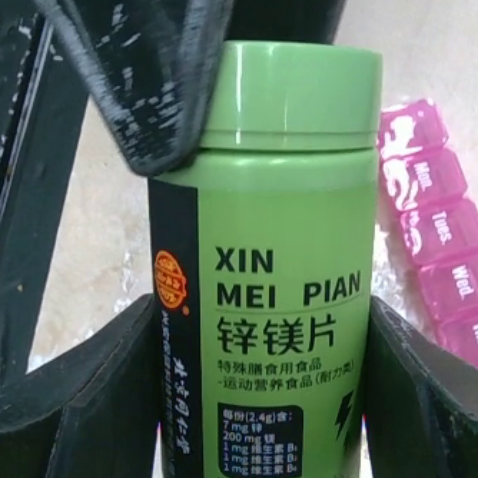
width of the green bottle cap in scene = 1.8 centimeters.
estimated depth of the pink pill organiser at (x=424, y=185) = 28.7 centimeters.
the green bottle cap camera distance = 9.5 centimeters.
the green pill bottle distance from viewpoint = 10.1 centimeters.
